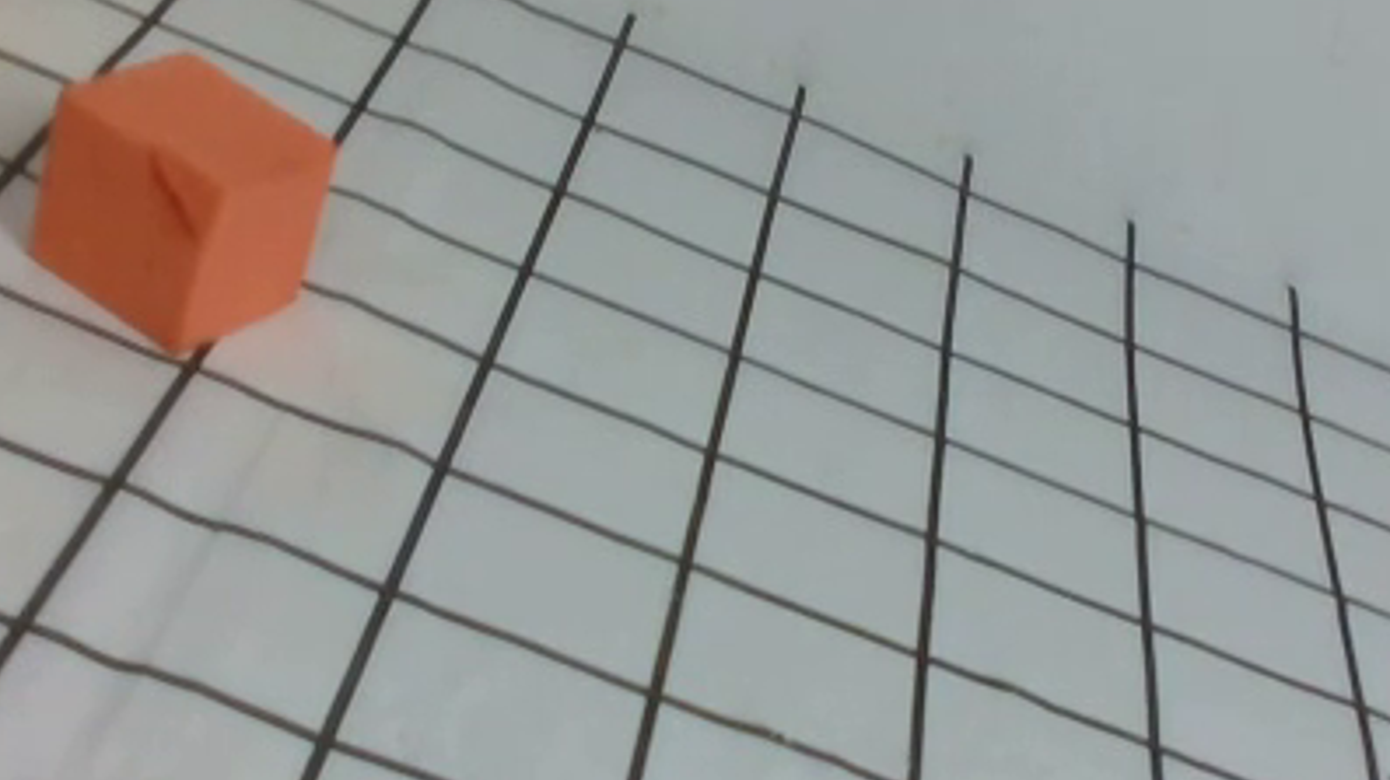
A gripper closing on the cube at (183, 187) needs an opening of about 4 cm.
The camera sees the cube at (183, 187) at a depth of 31 cm.
